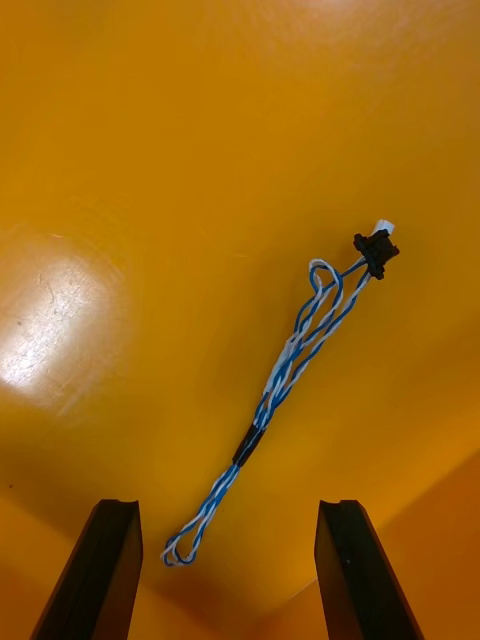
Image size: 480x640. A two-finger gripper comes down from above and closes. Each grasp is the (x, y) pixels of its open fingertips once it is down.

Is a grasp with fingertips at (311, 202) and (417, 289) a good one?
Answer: Yes

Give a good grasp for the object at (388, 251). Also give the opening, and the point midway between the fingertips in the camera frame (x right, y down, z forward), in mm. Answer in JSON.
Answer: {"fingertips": [[324, 273], [416, 223]], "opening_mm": 33, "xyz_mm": [45, -23, 127]}

